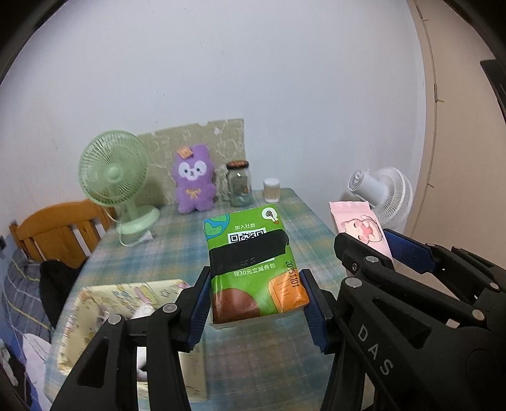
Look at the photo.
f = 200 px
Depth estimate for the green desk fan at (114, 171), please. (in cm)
About 39.5cm

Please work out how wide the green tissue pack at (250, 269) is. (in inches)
About 1.8in

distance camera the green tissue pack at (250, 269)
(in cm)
About 10.2cm

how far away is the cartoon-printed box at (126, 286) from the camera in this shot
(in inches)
About 9.0in

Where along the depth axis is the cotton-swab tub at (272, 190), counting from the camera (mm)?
About 626mm

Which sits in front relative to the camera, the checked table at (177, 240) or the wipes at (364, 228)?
The wipes

